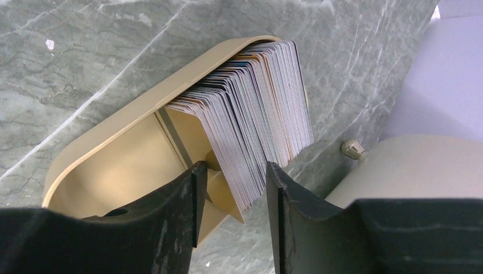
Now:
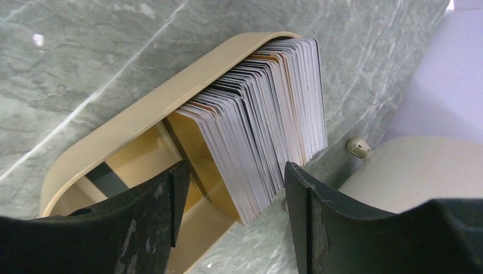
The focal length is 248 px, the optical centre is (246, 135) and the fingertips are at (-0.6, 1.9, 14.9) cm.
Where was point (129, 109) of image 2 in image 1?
[128, 105]
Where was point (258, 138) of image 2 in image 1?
[244, 130]
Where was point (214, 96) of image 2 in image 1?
[202, 92]
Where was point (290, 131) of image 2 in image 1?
[275, 125]
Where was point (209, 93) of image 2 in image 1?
[197, 90]
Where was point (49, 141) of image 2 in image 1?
[57, 135]
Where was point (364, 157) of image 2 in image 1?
[358, 158]
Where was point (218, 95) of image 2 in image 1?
[205, 91]
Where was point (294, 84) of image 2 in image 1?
[276, 81]
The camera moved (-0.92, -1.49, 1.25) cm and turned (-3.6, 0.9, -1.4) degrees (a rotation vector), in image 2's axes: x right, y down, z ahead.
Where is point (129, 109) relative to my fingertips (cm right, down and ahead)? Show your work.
In image 1: (128, 105)
Lens distortion: small
Without the rotation = (128, 105) rotated by (3.6, -0.9, 1.4) degrees = (123, 86)
Disparity in y = 86 - 109 = -23 px
Pixels from centre = 86 - 135 = -49 px
Depth = (focal length × move down - pixels from centre × move ahead) / disparity = (248 × (-1.49) - (-49) × 1.25) / (-23) = (-369.52 - (-61.25)) / (-23) = -308.27 / (-23) = 13.4 cm
Right of the camera = (x - centre x) × depth / focal length = (129 - 246) × 13.4 / 248 = -6.3 cm
Down from the camera = (y - centre y) × depth / focal length = (109 - 135) × 13.4 / 248 = -1.4 cm
From the fingertips = (right, down, depth) - fingertips = (-6.3, -1.4, 13.4) - (-0.6, 1.9, 14.9) = (-5.7, -3.3, -1.5) cm
If I closed now, would that point be between the fingertips? no
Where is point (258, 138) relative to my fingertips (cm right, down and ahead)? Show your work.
In image 1: (244, 130)
Lens distortion: small
Without the rotation = (244, 130) rotated by (3.6, -0.9, 1.4) degrees = (240, 114)
Disparity in y = 114 - 138 = -24 px
Pixels from centre = 114 - 135 = -21 px
Depth = (focal length × move down - pixels from centre × move ahead) / disparity = (248 × (-1.49) - (-21) × 1.25) / (-24) = (-369.52 - (-26.25)) / (-24) = -343.27 / (-24) = 14.3 cm
Right of the camera = (x - centre x) × depth / focal length = (258 - 246) × 14.3 / 248 = 0.7 cm
Down from the camera = (y - centre y) × depth / focal length = (138 - 135) × 14.3 / 248 = 0.2 cm
From the fingertips = (right, down, depth) - fingertips = (0.7, 0.2, 14.3) - (-0.6, 1.9, 14.9) = (1.3, -1.7, -0.6) cm
If I closed now, would that point be between the fingertips? maybe
